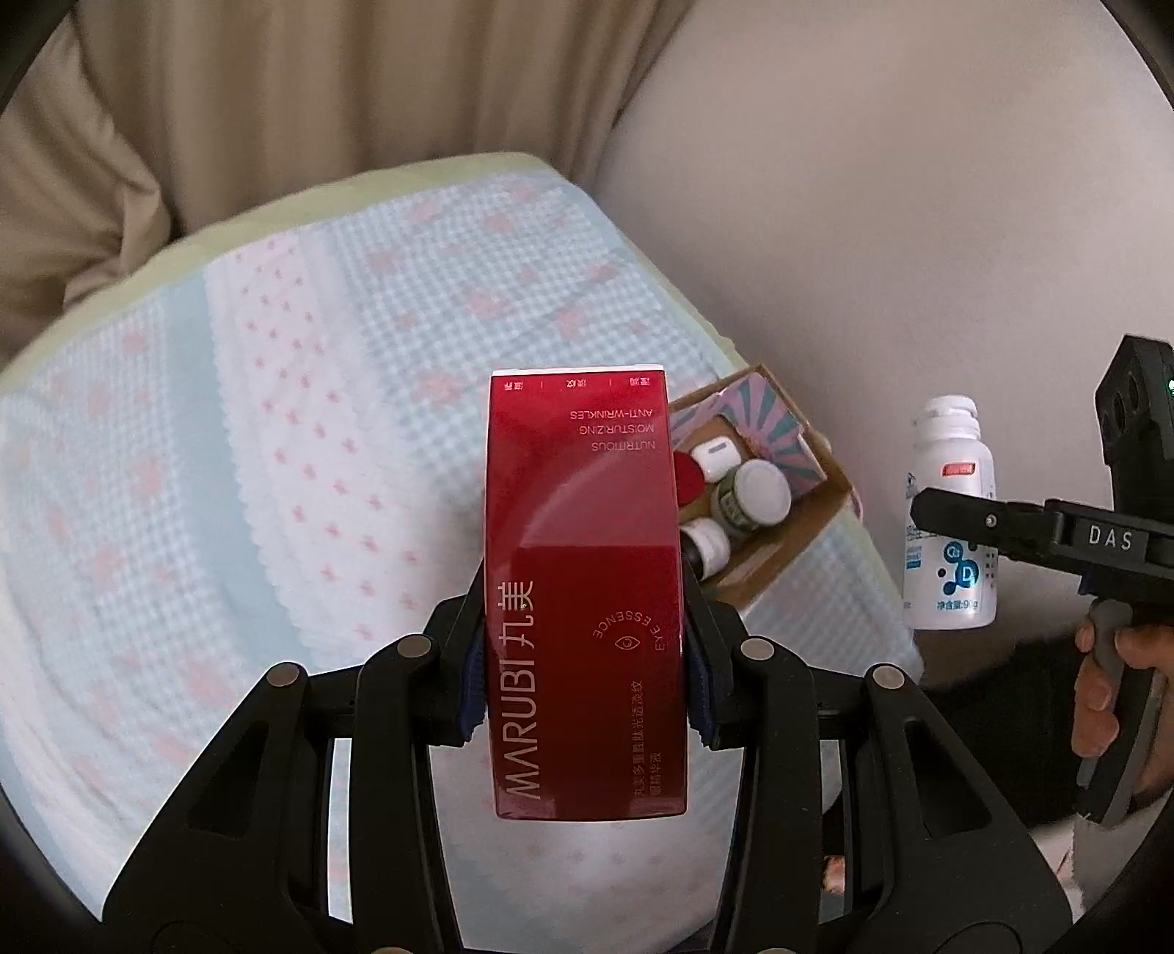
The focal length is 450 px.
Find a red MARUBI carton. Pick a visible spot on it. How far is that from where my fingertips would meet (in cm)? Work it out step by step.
Where the fingertips would meet: at (587, 581), depth ~ 13.1 cm
Red MARUBI carton: at (585, 667), depth ~ 8.4 cm
Ahead = object depth - fingertip depth = 8.4 - 13.1 = -4.7 cm
Right of the fingertips ~ 0.0 cm
Down from the fingertips ~ 0.6 cm
Distance = sqrt(ahead**2 + right**2 + down**2) = sqrt((-4.7)**2 + 0.0**2 + 0.6**2) = 4.7 cm
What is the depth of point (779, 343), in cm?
68.0
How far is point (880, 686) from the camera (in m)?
0.062
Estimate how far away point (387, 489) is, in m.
0.403
